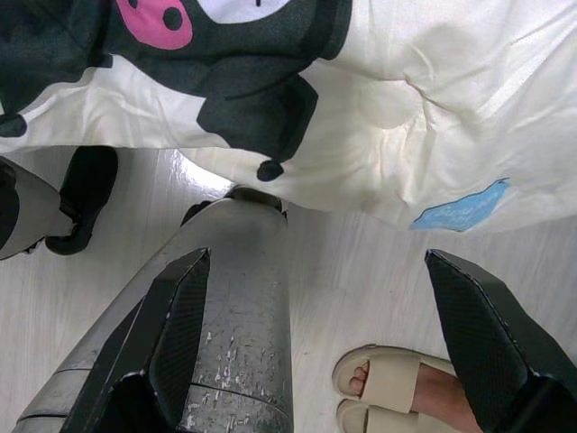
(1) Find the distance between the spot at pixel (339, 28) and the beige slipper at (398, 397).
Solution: approx 25.8 in
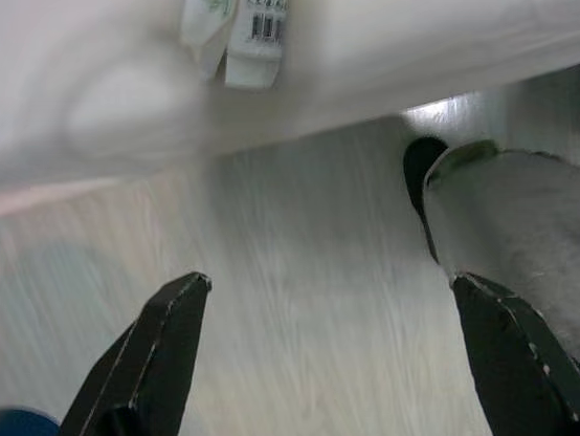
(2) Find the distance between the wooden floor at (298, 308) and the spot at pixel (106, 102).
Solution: approx 21.3 in
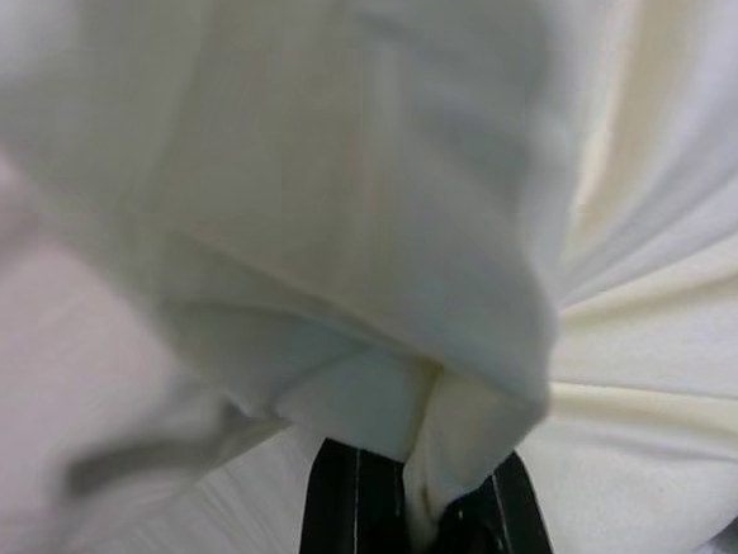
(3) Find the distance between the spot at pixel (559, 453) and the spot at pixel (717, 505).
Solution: approx 1.6 in
